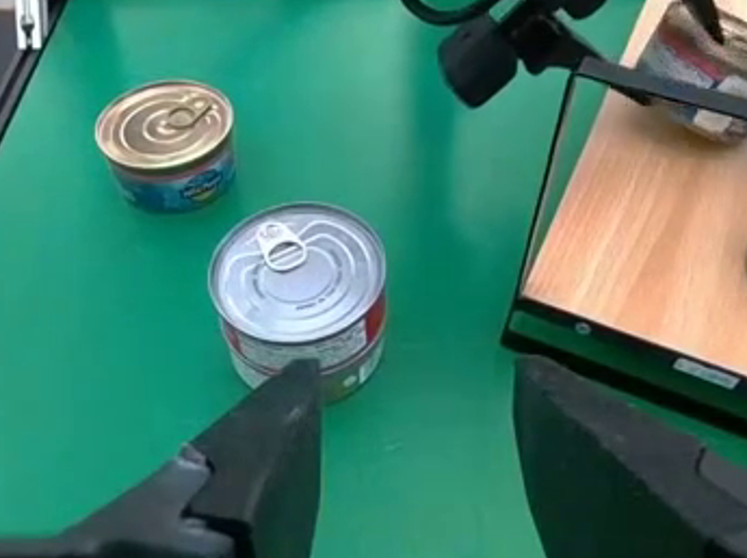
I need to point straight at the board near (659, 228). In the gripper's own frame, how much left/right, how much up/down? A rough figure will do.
right: 6 inches; down: 2 inches
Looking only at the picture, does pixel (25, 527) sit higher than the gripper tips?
no
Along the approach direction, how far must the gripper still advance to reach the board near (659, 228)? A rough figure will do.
roughly 10 inches
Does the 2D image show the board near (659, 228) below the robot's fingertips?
no
